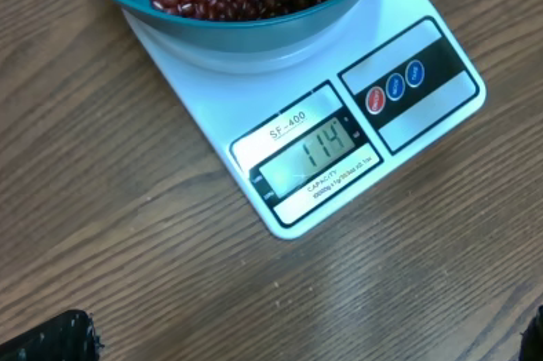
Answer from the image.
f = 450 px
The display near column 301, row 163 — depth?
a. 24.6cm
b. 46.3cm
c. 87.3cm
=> a. 24.6cm
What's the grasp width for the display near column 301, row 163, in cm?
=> 2.0cm
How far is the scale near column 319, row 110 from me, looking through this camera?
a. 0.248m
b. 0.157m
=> a. 0.248m
